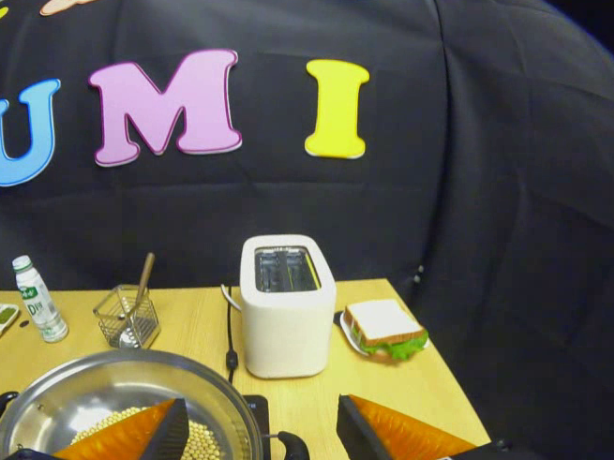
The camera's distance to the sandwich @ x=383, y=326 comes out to 0.440 m.
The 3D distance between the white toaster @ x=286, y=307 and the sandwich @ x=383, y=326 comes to 0.190 m.
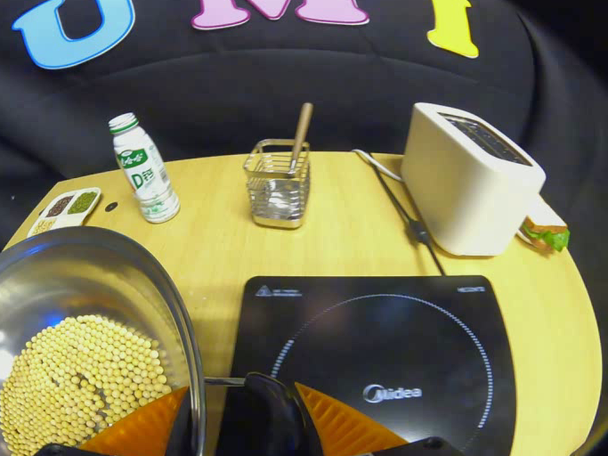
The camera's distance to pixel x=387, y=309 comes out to 0.253 m.
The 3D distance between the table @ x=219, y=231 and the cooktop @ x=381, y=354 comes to 0.292 m.
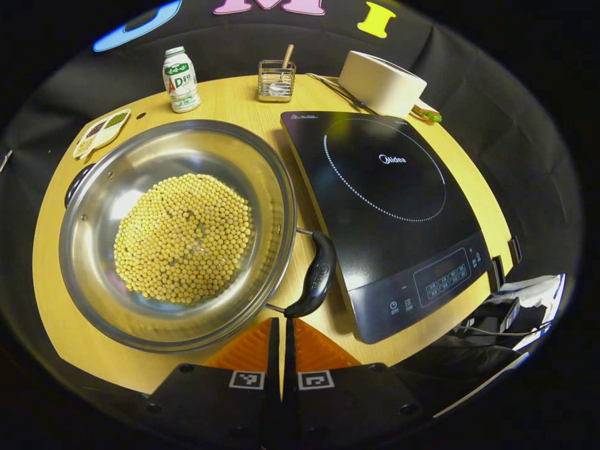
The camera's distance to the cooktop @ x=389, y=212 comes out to 0.208 m.
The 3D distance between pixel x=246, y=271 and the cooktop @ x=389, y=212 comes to 0.170 m.
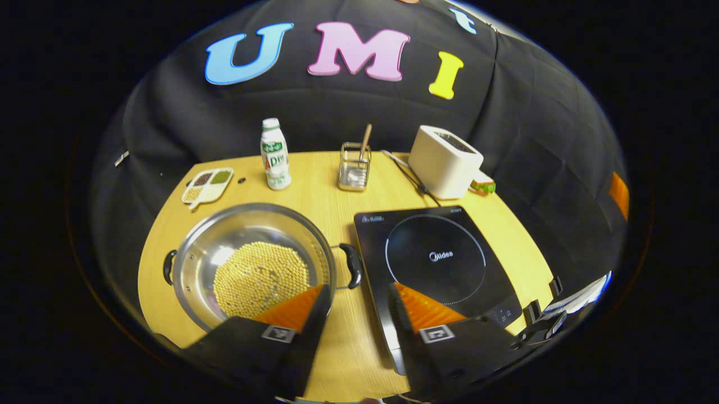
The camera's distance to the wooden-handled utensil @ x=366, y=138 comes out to 0.451 m.
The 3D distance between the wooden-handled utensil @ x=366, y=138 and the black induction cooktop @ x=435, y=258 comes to 0.372 m.
